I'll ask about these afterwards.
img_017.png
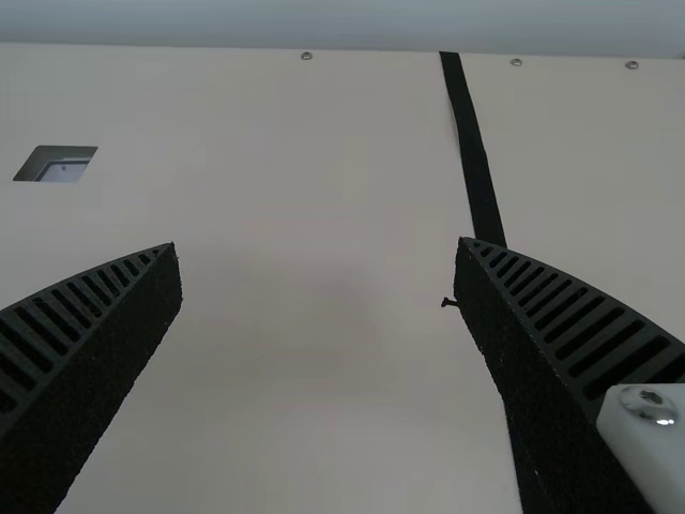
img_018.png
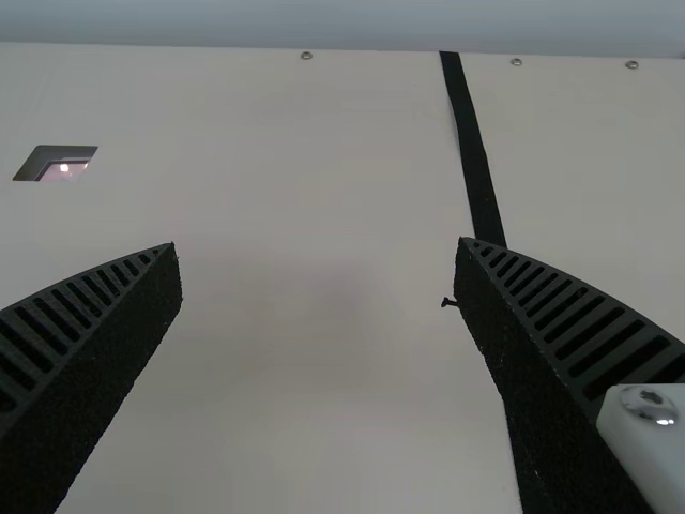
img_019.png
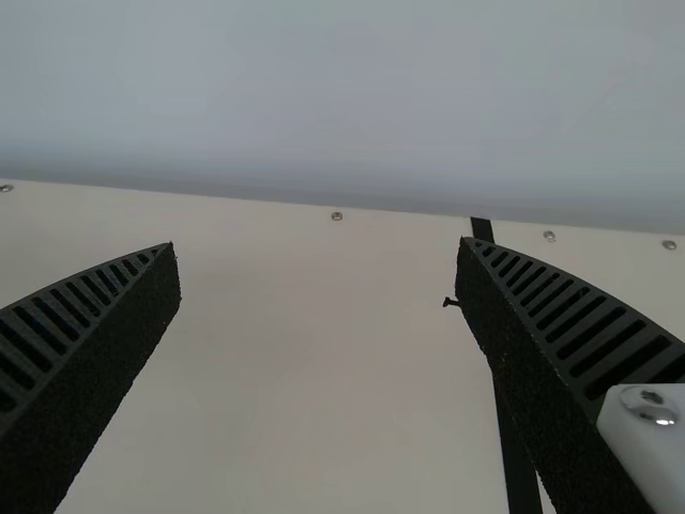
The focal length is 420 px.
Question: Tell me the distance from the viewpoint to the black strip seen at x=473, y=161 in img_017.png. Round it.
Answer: About 40 cm.

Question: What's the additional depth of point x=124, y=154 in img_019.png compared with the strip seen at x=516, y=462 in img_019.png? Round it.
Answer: About 23 cm.

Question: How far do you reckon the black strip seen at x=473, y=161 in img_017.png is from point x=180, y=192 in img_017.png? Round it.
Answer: About 27 cm.

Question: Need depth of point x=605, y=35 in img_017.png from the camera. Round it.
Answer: About 53 cm.

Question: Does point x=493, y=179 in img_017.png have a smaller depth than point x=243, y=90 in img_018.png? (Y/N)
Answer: Y.

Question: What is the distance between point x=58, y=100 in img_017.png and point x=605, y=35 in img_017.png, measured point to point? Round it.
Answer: About 66 cm.

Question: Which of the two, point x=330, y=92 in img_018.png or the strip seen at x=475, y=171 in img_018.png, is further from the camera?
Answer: Point x=330, y=92 in img_018.png.

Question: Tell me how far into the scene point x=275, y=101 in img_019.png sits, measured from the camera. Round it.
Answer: About 49 cm.

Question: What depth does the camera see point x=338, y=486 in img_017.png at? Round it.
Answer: About 24 cm.

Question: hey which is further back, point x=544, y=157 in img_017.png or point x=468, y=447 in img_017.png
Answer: Point x=544, y=157 in img_017.png.

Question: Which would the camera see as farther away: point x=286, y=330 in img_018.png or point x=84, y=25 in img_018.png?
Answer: Point x=84, y=25 in img_018.png.

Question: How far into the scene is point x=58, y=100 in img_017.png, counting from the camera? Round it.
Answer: About 45 cm.

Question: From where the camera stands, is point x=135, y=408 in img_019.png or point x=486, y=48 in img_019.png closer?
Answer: Point x=135, y=408 in img_019.png.

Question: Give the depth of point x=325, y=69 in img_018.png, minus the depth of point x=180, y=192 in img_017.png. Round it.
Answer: 12 cm.

